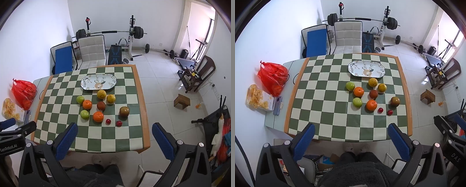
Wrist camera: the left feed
Edge to edge, the dark red-brown fruit at x=101, y=105 spans 5.5 cm.
The width across the brownish apple at x=124, y=111 works out to 5.8 cm.
The camera is separated from the oval patterned plate at x=88, y=82 by 67.8 cm.
Comparing the wooden stool at x=181, y=101 with the dark red-brown fruit at x=101, y=105, the nearer to the camera is the dark red-brown fruit.
The camera depth at the brownish apple at x=124, y=111 is 50.0 cm.
